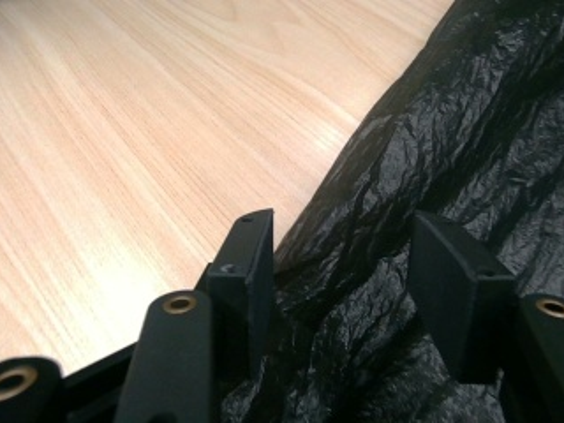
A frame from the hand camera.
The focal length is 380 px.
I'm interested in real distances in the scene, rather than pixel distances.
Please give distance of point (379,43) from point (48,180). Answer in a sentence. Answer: Measured in 3D, the distance from point (379,43) to point (48,180) is 16.7 centimetres.
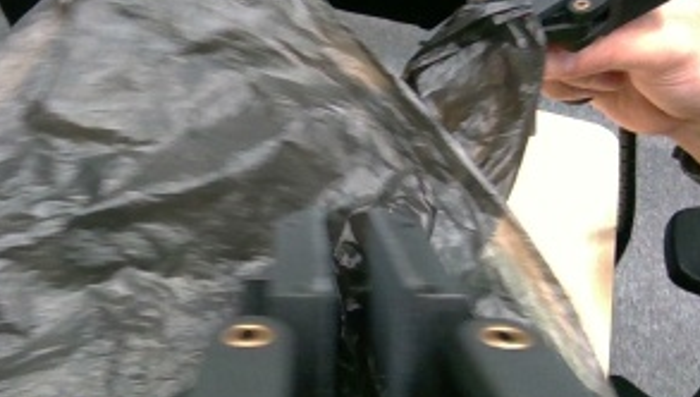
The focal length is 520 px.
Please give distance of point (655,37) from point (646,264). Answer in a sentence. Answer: Measured in 3D, the distance from point (655,37) to point (646,264) is 109.3 centimetres.
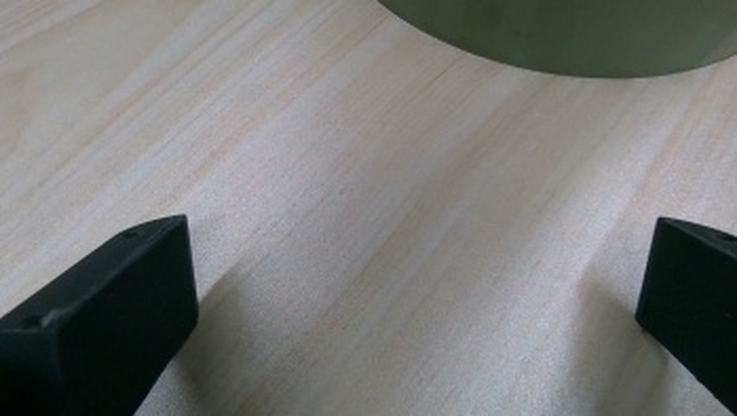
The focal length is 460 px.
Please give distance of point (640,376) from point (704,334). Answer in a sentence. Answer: Measured in 3D, the distance from point (640,376) to point (704,334) is 2.3 centimetres.
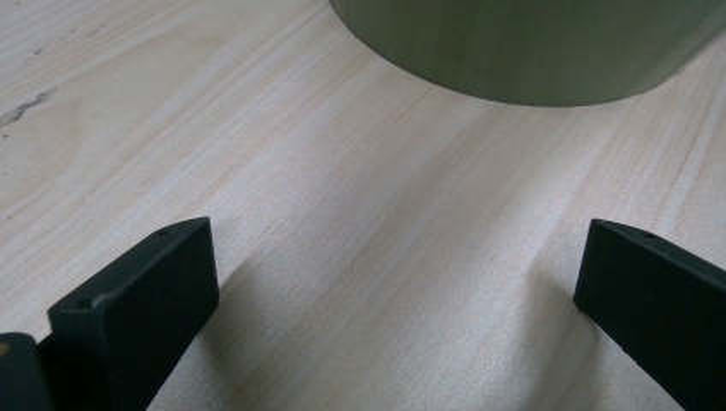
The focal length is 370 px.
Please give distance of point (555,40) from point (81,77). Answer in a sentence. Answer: Measured in 3D, the distance from point (555,40) to point (81,77) is 15.6 centimetres.
